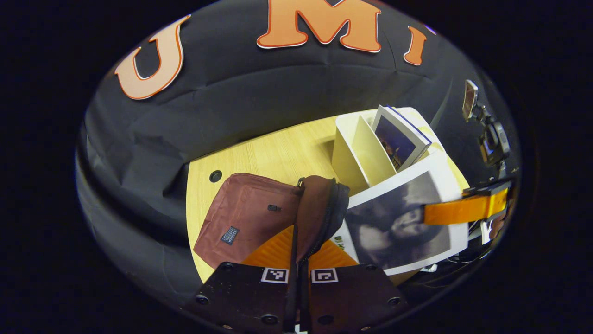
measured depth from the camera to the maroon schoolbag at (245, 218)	13.7 inches.
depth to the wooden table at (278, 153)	20.7 inches.
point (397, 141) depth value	11.2 inches.
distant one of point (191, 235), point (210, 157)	Point (210, 157).
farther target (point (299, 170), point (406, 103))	Point (406, 103).
